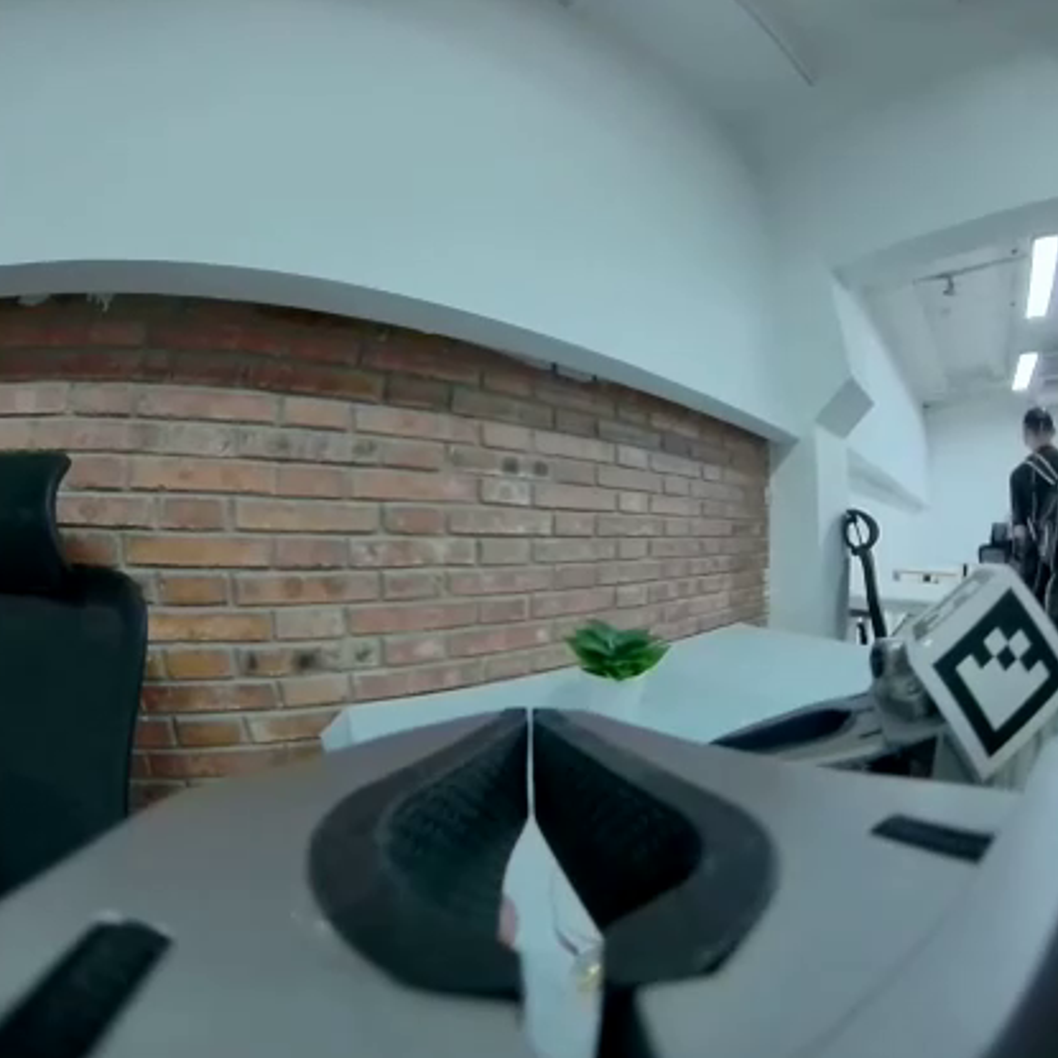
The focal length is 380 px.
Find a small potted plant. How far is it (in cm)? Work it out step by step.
Location: (613, 656)
Endpoints: (573, 638), (643, 680)
Apparent size = √((643 - 573)² + (680 - 638)²) = 82 px
Physical size ≈ 12.4 cm
Depth = focal length · physical size / apparent size = 380 · 12.4 / 82 = 57.5 cm
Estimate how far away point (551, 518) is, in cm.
82.3
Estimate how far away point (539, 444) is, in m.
0.814
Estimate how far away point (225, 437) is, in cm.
50.1
